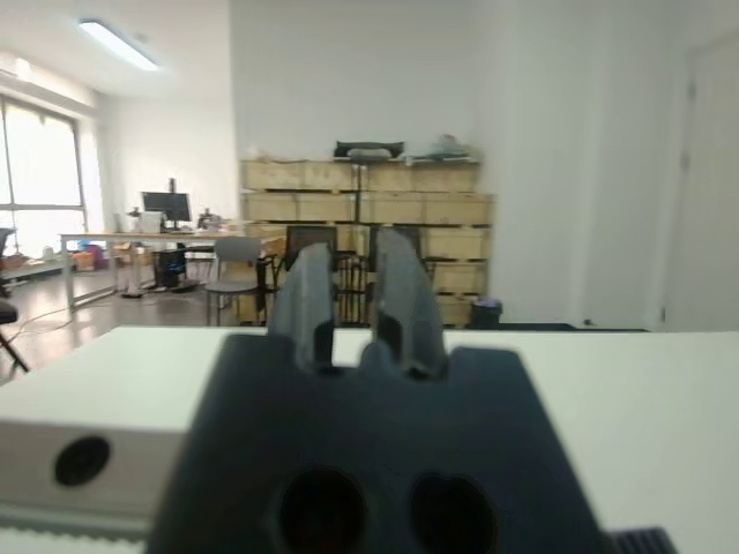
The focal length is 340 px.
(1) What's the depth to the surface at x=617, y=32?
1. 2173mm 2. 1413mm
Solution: 1. 2173mm
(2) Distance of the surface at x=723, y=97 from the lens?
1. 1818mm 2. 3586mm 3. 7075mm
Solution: 1. 1818mm
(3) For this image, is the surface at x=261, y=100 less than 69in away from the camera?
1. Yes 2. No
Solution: 2. No
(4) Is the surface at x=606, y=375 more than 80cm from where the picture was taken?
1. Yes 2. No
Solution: 2. No
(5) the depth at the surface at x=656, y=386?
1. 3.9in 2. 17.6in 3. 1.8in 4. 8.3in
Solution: 2. 17.6in
